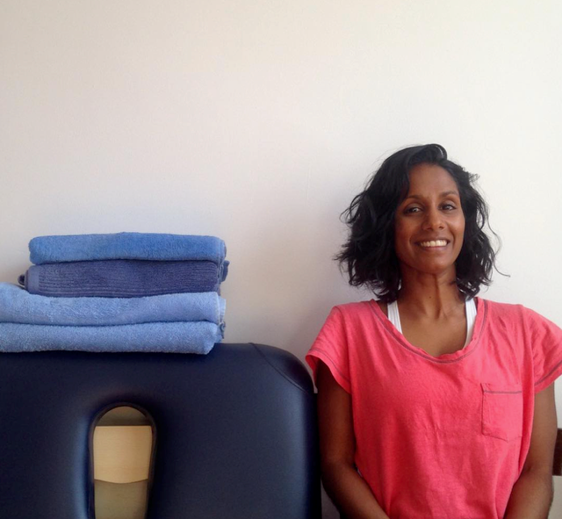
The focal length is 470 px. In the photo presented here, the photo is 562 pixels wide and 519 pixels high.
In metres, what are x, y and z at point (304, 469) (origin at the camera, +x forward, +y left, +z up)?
(0.79, -0.04, -0.35)

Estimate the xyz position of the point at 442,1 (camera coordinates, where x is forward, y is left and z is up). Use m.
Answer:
(1.06, -0.36, 0.58)

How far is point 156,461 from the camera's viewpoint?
78cm

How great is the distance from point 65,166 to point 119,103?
19cm

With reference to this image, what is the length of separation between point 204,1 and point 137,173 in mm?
412

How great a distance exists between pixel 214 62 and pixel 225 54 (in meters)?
0.03

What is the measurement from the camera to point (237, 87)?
3.46 feet

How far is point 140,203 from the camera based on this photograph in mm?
1053

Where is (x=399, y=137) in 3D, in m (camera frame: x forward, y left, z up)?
(1.06, -0.26, 0.27)

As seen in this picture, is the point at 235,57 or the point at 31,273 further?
the point at 235,57

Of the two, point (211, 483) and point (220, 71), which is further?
point (220, 71)

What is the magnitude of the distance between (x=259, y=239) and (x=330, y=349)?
31 cm

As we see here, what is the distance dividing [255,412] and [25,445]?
368 mm

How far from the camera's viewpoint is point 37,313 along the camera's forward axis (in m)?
0.82

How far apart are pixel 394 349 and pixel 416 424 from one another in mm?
132

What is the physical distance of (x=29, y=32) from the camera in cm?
105

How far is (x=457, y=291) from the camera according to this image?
0.96 m

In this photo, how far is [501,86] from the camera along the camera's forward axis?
1.05m

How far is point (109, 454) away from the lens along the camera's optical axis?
0.82m

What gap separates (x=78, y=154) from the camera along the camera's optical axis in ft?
3.46
